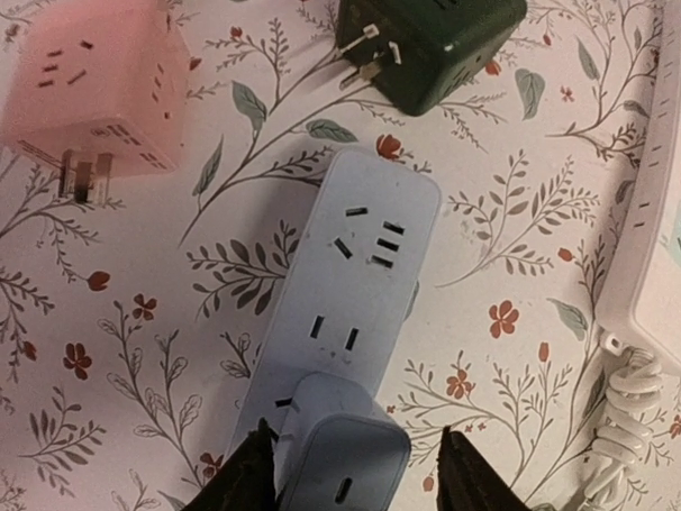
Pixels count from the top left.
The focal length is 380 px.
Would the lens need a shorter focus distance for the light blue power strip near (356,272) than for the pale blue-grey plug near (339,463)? no
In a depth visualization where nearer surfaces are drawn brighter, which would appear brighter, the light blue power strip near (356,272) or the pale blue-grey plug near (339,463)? the pale blue-grey plug
